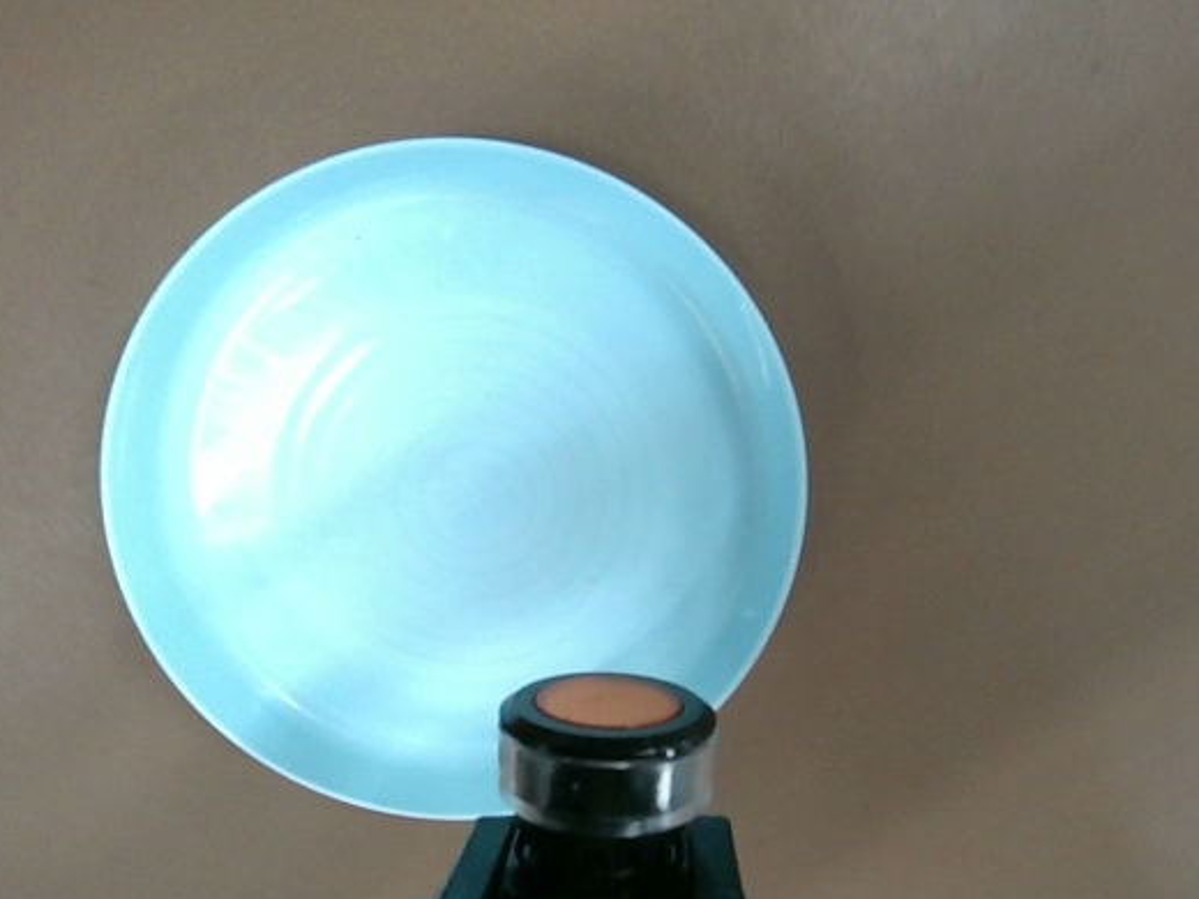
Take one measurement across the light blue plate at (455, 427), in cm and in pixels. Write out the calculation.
True size ≈ 18.2 cm
Edges: (137, 621), (757, 314)
Apparent size = sqrt((757 - 137)^2 + (621 - 314)^2) = 692 px
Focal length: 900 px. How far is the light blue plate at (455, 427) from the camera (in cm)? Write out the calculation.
Depth = focal length * true size / apparent size = 900 * 18.2 / 692 = 23.7 cm
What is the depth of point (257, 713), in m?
0.245
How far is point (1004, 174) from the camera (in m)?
0.262
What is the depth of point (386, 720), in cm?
26.1
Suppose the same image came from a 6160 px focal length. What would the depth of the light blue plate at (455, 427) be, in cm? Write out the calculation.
Depth = focal length * true size / apparent size = 6160 * 18.2 / 692 = 162.0 cm
